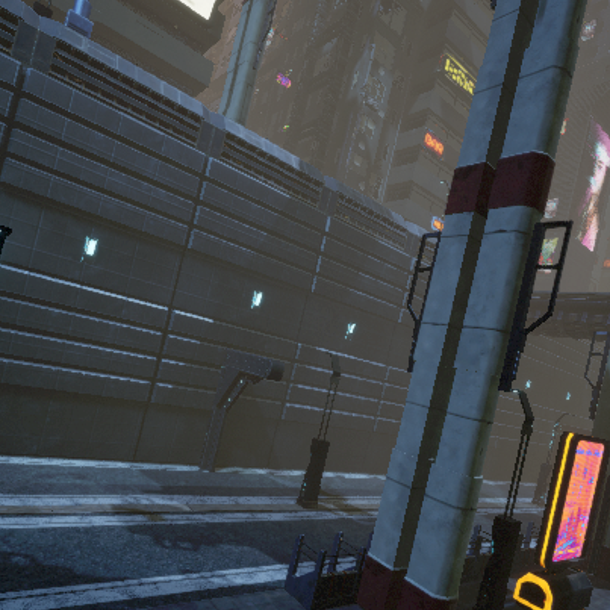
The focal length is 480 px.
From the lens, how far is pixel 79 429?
56.1 ft

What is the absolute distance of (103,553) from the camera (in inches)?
412

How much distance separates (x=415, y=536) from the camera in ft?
31.0

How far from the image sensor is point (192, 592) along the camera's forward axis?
9489 millimetres

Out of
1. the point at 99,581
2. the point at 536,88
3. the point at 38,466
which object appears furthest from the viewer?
the point at 38,466

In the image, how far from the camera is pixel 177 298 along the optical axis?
19.0 meters

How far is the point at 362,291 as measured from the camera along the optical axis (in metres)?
24.2

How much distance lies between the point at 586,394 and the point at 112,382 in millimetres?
38612

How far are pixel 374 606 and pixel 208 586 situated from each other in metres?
3.60

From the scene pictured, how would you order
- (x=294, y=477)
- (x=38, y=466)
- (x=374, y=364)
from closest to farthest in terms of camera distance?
(x=38, y=466), (x=294, y=477), (x=374, y=364)

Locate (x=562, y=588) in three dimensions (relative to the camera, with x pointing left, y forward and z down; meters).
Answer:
(-6.84, 11.68, 7.52)

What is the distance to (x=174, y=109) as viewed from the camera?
755 inches

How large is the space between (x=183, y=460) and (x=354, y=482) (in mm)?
8322

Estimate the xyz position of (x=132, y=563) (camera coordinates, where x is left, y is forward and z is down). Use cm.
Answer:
(373, 1022, 565)

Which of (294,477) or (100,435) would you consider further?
(294,477)

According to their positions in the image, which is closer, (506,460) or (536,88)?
(536,88)

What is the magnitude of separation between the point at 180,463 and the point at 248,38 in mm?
19023

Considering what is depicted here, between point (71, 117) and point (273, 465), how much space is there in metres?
15.4

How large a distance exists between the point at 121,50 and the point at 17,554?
93.5 feet

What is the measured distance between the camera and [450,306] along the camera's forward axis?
34.0 ft

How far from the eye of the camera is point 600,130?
66452 millimetres

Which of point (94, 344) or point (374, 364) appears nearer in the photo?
point (94, 344)

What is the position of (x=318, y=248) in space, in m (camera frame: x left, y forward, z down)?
(-0.70, 22.53, -2.44)
